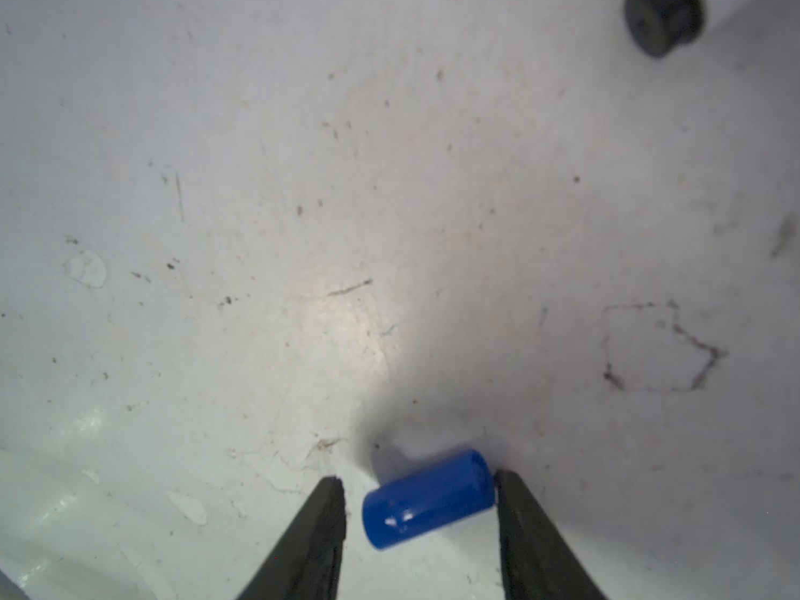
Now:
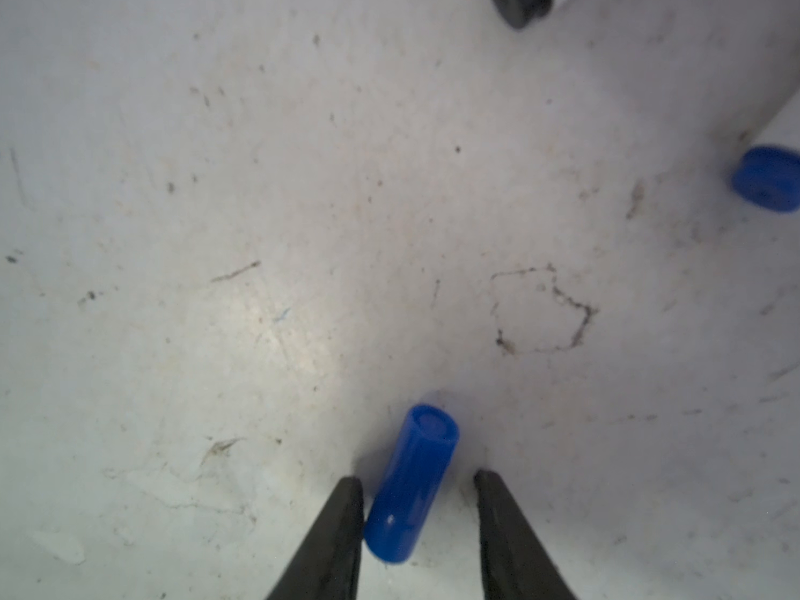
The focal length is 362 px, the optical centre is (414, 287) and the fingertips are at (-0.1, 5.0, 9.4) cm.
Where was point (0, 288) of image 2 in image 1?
[160, 289]
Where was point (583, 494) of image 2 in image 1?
[691, 547]
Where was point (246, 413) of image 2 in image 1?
[349, 417]
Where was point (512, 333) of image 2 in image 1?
[622, 368]
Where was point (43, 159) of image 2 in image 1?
[200, 184]
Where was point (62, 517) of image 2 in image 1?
[192, 484]
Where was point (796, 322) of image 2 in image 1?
out of view
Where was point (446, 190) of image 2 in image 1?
[561, 219]
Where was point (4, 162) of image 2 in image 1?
[170, 186]
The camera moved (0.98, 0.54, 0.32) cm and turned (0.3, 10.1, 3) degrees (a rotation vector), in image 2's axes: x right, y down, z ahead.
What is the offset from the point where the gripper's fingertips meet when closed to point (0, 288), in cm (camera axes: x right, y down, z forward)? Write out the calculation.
In image 1: (160, 289)
Lens distortion: small
Without the rotation = (160, 289) rotated by (-0.3, -10.1, -3) degrees = (51, 309)
Disparity in x = 51 - 0 = 51 px
Pixels from centre = 51 - 414 = -363 px
Depth = (focal length * move right - pixels from centre * move ahead) / disparity = (362 * 0.98 - (-363) * 0.32) / 51 = (354.76 - (-116.16)) / 51 = 470.92 / 51 = 9.2 cm
Right of the camera = (x - centre x) * depth / focal length = (0 - 414) * 9.2 / 362 = -10.5 cm
Down from the camera = (y - centre y) * depth / focal length = (288 - 287) * 9.2 / 362 = 0.0 cm
Offset = (right, down, depth) - fingertips = (-10.5, 0.0, 9.2) - (-0.1, 5.0, 9.4) = (-10.4, -5.0, -0.2) cm
Would the fingertips close on that exact spot? no
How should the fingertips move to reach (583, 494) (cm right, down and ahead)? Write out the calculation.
In image 1: (691, 547)
Lens distortion: small
Without the rotation = (691, 547) rotated by (-0.3, -10.1, -3) degrees = (613, 510)
Disparity in x = 613 - 583 = 30 px
Pixels from centre = 613 - 414 = 199 px
Depth = (focal length * move right - pixels from centre * move ahead) / disparity = (362 * 0.98 - 199 * 0.32) / 30 = (354.76 - 63.68) / 30 = 291.08 / 30 = 9.7 cm
Right of the camera ~ 4.6 cm
Down from the camera ~ 5.2 cm
Offset = (right, down, depth) - fingertips = (4.6, 5.2, 9.7) - (-0.1, 5.0, 9.4) = (4.7, 0.2, 0.3) cm
Would the fingertips close on that exact spot? maybe
